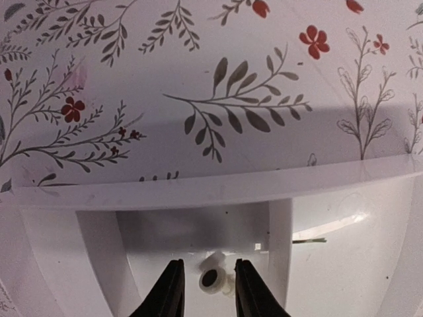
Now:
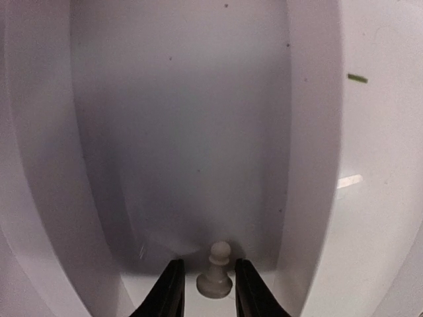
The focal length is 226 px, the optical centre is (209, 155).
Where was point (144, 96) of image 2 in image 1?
hidden
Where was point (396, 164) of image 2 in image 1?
[352, 278]
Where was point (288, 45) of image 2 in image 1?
[268, 232]
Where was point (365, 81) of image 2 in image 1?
[326, 240]
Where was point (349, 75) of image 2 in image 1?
[312, 240]
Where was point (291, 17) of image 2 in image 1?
[271, 216]
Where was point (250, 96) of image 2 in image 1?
hidden
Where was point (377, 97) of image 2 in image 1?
[335, 246]
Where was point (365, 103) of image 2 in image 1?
[324, 253]
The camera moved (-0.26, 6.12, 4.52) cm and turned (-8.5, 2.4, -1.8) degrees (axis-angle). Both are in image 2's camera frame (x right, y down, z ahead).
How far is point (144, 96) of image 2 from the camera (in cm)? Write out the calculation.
In image 1: hidden, so can't triangulate
Depth by eye ≈ 7.3 cm
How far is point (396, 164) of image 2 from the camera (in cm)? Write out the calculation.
In image 1: (352, 278)
Lens distortion: too large to triangulate
Depth by eye ≈ 8.1 cm
